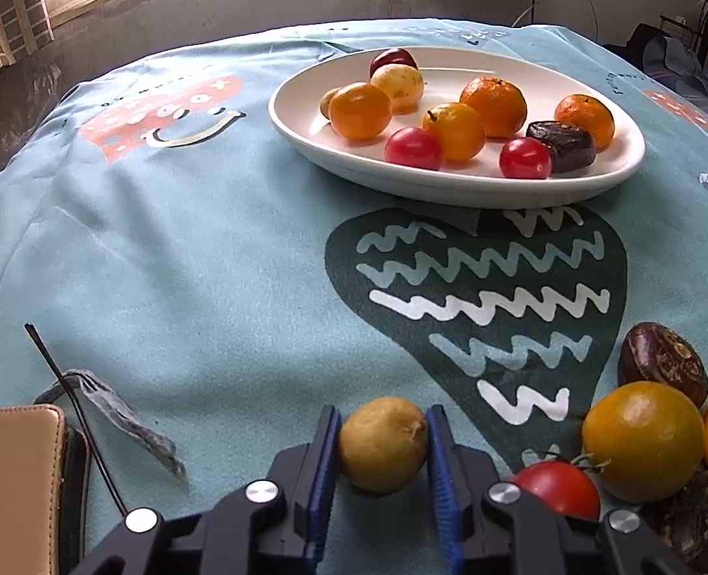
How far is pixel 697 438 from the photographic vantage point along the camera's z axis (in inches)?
3.10

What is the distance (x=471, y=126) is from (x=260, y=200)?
121 millimetres

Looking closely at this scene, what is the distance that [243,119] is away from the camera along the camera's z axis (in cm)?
27.2

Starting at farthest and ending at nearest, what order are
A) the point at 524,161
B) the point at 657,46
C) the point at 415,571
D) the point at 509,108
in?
the point at 657,46, the point at 509,108, the point at 524,161, the point at 415,571

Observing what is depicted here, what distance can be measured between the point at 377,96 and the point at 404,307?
14.5 cm

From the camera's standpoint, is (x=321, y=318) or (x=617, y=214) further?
(x=617, y=214)

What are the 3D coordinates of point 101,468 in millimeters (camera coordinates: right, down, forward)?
(-92, 62, 112)

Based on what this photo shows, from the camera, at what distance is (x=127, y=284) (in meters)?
0.166

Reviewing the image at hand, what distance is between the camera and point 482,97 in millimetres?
226

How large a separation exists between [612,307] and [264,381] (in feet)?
0.491

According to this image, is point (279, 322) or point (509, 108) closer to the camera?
point (279, 322)

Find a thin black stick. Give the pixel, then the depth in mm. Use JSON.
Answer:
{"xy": [83, 421], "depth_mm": 123}

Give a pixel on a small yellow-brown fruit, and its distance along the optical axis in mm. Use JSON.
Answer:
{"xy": [384, 453], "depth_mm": 98}

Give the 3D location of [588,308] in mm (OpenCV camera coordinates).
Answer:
(102, 8, 154)

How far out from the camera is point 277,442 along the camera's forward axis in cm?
11.9

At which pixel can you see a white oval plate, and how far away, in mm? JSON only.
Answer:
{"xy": [616, 179], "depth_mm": 164}

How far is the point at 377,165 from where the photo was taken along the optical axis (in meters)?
0.170

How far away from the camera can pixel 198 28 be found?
2.772ft

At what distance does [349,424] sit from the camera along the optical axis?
10.6cm

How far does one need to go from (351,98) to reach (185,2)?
3.117ft
